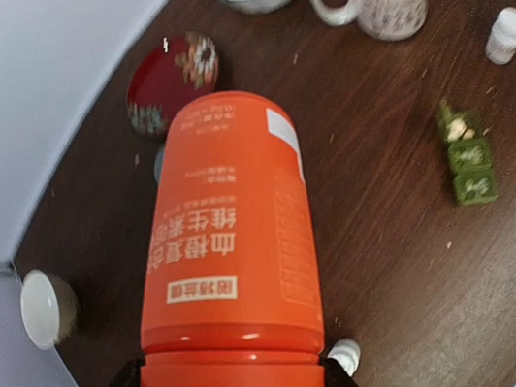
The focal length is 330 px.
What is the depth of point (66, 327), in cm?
40.8
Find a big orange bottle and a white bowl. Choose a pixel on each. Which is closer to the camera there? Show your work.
Big orange bottle: at (233, 337), depth: about 6.5 cm
White bowl: at (43, 301), depth: about 45.9 cm
Compare the depths: 6.5 < 45.9
Closer to the camera: big orange bottle
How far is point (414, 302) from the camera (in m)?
0.27
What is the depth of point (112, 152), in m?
0.48
